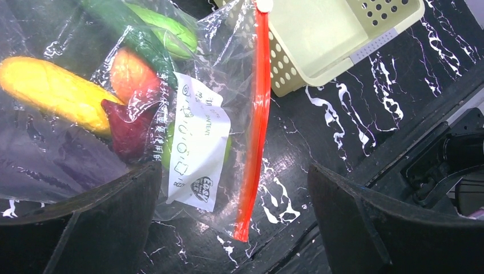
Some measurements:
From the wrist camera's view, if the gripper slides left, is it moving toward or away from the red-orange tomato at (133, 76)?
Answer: toward
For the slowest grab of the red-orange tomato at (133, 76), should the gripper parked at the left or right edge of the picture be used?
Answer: right
